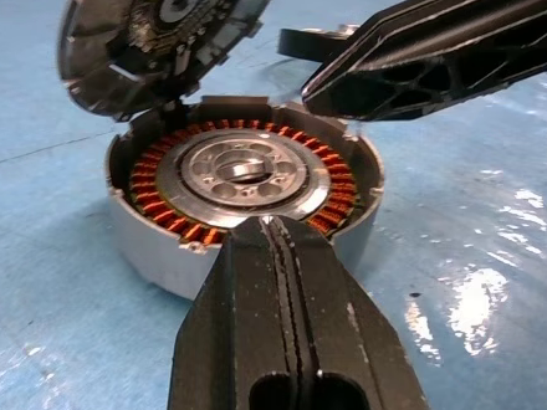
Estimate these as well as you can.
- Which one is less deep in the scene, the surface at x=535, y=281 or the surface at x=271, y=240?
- the surface at x=271, y=240
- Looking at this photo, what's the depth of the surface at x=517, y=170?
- about 0.244 meters
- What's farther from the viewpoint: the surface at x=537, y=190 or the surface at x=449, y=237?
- the surface at x=537, y=190
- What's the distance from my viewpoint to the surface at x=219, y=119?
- about 0.203 meters
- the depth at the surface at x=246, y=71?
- about 0.309 meters
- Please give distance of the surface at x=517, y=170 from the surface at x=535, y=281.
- about 0.076 meters
